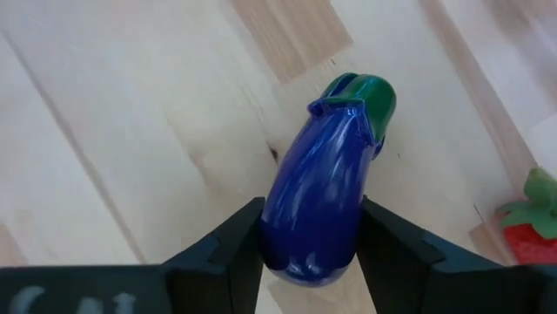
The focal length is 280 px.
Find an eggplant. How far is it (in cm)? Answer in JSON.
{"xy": [321, 201], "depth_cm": 8.0}
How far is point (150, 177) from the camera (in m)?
0.12
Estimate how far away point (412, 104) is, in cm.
11.9
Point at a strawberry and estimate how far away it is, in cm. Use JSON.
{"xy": [529, 228], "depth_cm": 11.2}
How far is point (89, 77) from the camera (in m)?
0.12
